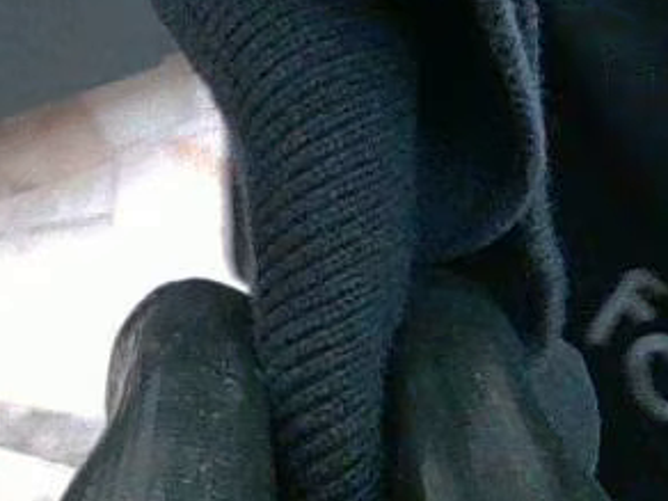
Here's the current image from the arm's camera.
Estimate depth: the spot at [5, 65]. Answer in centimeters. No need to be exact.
89 cm

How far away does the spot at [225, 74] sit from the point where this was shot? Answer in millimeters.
75 mm

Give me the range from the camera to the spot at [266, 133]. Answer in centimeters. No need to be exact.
7 cm

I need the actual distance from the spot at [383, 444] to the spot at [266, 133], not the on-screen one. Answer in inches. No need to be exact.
1 in

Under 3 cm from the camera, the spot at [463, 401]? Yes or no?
no

